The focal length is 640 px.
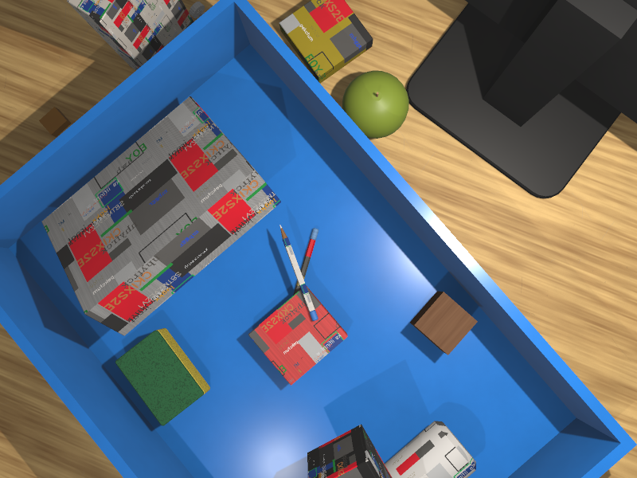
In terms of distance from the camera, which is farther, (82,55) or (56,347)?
(82,55)

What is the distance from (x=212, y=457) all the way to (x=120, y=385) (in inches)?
5.34

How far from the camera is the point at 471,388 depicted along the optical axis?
29.03 inches

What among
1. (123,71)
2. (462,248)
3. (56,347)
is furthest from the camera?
(123,71)

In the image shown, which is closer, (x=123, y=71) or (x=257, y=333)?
(x=257, y=333)

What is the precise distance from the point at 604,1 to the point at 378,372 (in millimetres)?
446

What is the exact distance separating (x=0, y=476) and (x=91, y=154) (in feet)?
1.286

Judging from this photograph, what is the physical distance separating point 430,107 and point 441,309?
0.238 m

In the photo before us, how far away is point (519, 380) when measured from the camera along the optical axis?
0.736 metres

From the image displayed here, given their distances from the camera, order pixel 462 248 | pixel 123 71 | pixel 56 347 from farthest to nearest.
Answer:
1. pixel 123 71
2. pixel 56 347
3. pixel 462 248

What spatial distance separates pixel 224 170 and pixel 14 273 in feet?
0.938

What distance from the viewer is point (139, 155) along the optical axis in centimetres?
70.4

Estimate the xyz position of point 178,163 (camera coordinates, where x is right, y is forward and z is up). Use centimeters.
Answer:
(-14.6, 67.4, 7.9)

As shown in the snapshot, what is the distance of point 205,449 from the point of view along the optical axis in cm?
74.3

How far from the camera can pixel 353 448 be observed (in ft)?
2.022

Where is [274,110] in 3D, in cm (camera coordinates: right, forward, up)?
(-5.3, 76.8, 15.4)

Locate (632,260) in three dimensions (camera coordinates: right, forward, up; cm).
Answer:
(36.3, 74.4, -2.4)

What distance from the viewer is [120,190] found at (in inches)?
27.13

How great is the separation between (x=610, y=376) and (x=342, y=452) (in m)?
0.335

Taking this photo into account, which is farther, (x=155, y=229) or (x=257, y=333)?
(x=257, y=333)

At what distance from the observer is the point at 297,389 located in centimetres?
74.4

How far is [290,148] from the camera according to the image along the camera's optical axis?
0.764 m

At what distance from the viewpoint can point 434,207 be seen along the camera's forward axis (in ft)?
2.481
